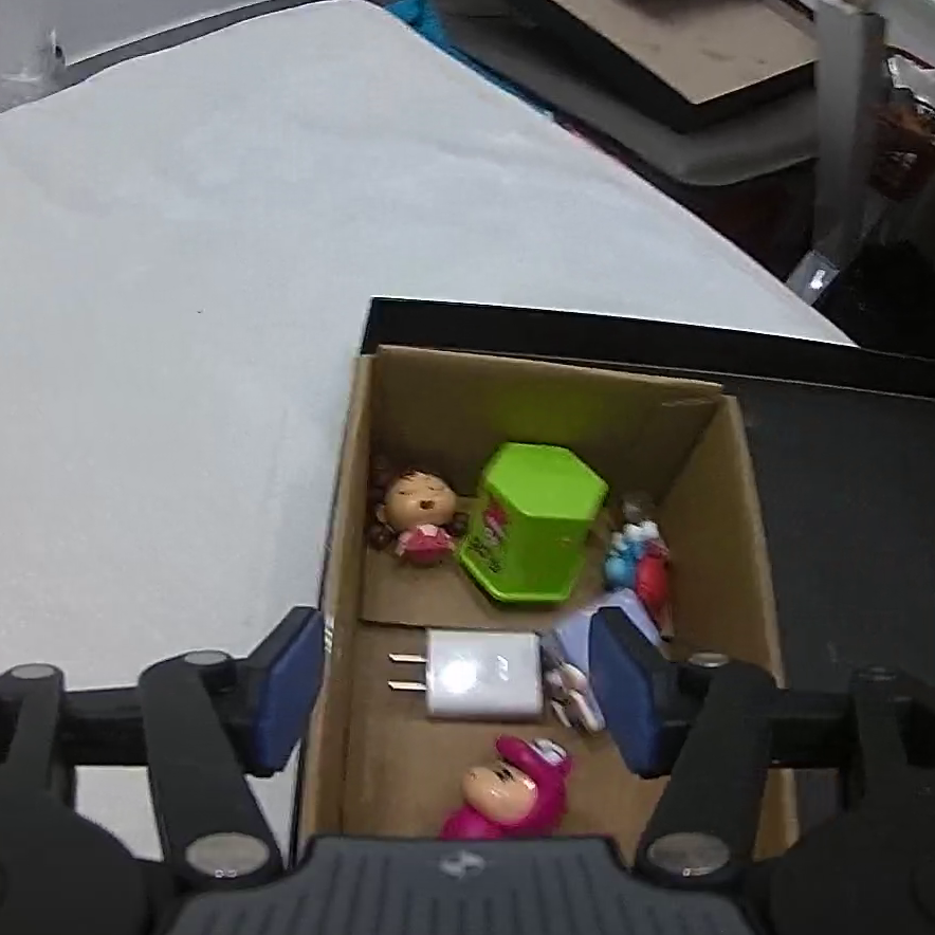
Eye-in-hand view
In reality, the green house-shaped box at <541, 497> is 0.046 metres wide.
